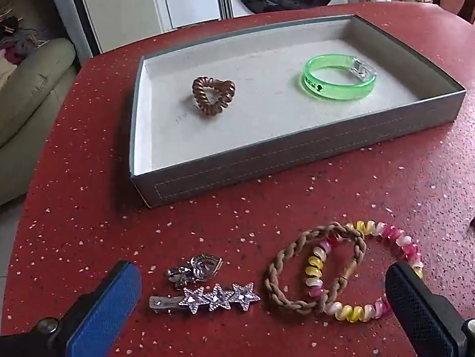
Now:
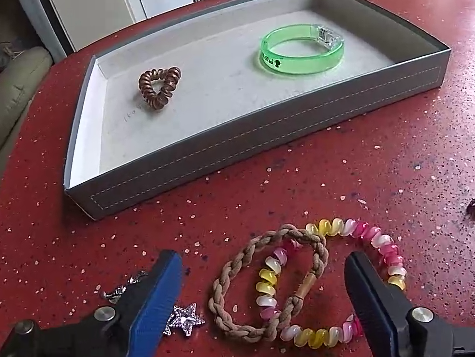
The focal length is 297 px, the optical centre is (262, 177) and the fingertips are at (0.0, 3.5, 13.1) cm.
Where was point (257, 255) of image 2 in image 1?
[306, 245]
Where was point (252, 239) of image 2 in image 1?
[303, 232]
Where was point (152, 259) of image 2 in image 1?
[209, 244]
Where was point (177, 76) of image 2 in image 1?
[234, 89]
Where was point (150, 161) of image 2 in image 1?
[215, 161]
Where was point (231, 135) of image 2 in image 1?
[283, 147]
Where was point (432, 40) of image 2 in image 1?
[451, 81]
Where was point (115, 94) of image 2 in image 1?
[163, 96]
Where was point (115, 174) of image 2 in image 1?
[184, 167]
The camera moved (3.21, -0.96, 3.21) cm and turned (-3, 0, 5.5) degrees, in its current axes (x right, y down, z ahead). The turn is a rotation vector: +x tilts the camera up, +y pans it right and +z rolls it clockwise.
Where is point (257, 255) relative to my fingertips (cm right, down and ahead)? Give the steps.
In image 1: (306, 245)
Lens distortion: small
With the camera's turn undone = (306, 245) rotated by (3, 0, -5.5) degrees = (311, 224)
Shift in x = 311 - 257 = 54 px
Pixels from centre = 311 - 262 = 49 px
Depth = (focal length · move right - pixels from centre · move ahead) / shift = (297 · 3.21 - 49 · 3.21) / 54 = (953.37 - 157.29) / 54 = 796.08 / 54 = 14.7 cm
Right of the camera = (x - centre x) · depth / focal length = (257 - 262) · 14.7 / 297 = -0.2 cm
Down from the camera = (y - centre y) · depth / focal length = (255 - 177) · 14.7 / 297 = 3.9 cm
From the fingertips = (right, down, depth) - fingertips = (-0.2, 3.9, 14.7) - (0.0, 3.5, 13.1) = (-0.2, 0.4, 1.6) cm
Is that point where the fingertips would close? maybe
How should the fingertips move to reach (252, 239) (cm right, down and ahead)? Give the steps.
In image 1: (303, 232)
Lens distortion: small
With the camera's turn undone = (303, 232) rotated by (3, 0, -5.5) degrees = (307, 212)
Shift in x = 307 - 252 = 55 px
Pixels from centre = 307 - 262 = 45 px
Depth = (focal length · move right - pixels from centre · move ahead) / shift = (297 · 3.21 - 45 · 3.21) / 55 = (953.37 - 144.45) / 55 = 808.92 / 55 = 14.7 cm
Right of the camera = (x - centre x) · depth / focal length = (252 - 262) · 14.7 / 297 = -0.5 cm
Down from the camera = (y - centre y) · depth / focal length = (239 - 177) · 14.7 / 297 = 3.1 cm
From the fingertips = (right, down, depth) - fingertips = (-0.5, 3.1, 14.7) - (0.0, 3.5, 13.1) = (-0.5, -0.4, 1.6) cm
Is that point where the fingertips would close? no
